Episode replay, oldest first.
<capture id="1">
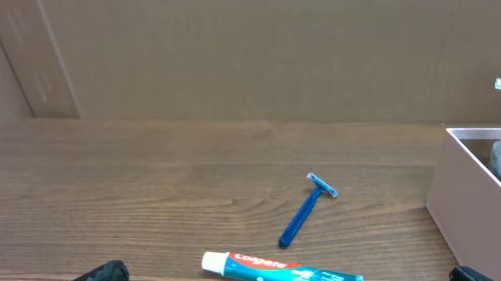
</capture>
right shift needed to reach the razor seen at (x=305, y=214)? yes
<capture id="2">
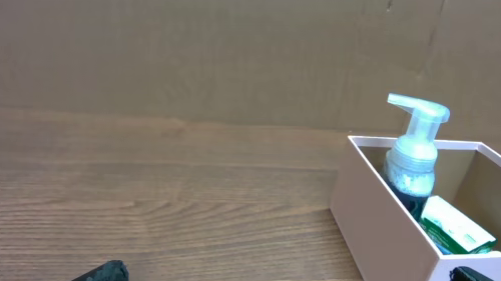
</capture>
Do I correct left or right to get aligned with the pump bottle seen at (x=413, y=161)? Right, judging by the image.
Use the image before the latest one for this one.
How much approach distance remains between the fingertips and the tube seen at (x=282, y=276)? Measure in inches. 5.4 inches forward.
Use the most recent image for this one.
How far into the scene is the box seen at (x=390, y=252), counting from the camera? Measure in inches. Looks like 10.7 inches.
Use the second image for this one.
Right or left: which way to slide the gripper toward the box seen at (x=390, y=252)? Right, that's it.
